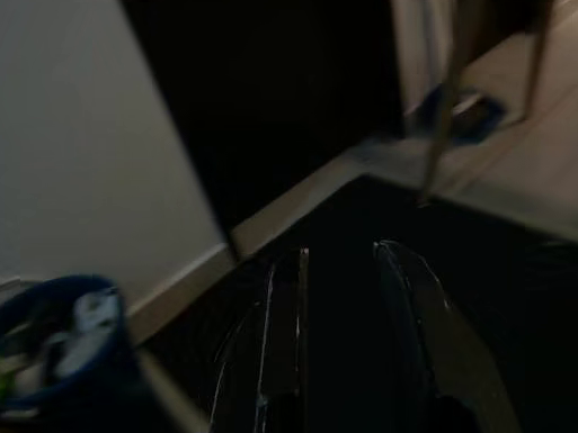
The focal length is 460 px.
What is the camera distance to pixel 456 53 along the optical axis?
1.054 m

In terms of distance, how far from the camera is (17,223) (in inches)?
38.72

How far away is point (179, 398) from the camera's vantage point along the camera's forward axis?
1055 mm

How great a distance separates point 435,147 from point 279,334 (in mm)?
1250

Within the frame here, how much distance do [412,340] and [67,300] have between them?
1091 millimetres

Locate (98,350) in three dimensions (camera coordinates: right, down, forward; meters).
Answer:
(-0.373, 0.263, 0.932)

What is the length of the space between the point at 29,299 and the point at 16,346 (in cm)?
10.6

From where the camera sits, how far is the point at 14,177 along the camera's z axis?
0.951 metres

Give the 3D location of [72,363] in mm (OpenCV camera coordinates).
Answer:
(-417, 284, 918)

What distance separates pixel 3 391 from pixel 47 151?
1.544 feet

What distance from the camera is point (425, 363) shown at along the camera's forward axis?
7.1cm

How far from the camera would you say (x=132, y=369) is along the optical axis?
3.421 ft

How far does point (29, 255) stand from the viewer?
102.1cm

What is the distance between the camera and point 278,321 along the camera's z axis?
3.12 inches

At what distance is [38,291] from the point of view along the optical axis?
102.0 cm

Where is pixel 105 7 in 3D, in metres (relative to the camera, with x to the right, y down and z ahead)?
(-0.385, -0.440, 0.957)

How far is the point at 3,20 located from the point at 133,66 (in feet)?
0.824
